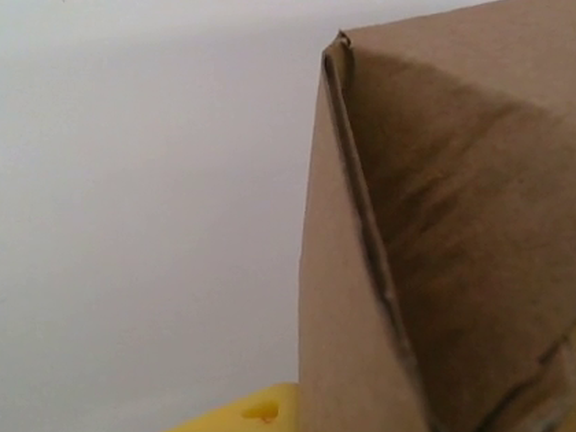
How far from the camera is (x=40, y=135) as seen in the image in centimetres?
22.7

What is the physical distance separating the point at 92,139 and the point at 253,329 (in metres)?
0.106

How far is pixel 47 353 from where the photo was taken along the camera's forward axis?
0.627 feet

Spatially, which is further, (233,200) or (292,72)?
(292,72)

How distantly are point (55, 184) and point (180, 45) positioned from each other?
8.9 cm

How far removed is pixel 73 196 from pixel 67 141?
26mm

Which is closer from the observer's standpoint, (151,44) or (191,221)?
(191,221)

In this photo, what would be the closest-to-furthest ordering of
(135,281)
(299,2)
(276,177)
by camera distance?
(135,281) < (276,177) < (299,2)

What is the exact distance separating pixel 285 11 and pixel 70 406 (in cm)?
20.7

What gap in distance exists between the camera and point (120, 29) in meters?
0.257

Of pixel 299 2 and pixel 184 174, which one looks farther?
pixel 299 2

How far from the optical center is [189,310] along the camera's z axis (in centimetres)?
20.4

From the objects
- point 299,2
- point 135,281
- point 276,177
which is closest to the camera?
point 135,281

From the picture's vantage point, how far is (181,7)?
0.269 metres

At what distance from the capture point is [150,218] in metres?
0.218

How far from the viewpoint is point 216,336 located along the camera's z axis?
0.201m

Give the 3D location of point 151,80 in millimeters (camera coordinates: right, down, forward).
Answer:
(-62, -62, 247)

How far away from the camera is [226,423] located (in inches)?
3.01

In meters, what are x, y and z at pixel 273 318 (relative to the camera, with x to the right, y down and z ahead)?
(-0.005, 0.039, 0.207)

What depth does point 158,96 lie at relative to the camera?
0.800 feet

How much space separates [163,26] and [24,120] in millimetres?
79

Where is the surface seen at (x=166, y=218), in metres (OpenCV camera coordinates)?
(-0.049, 0.001, 0.219)

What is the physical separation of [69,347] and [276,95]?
14.0 cm
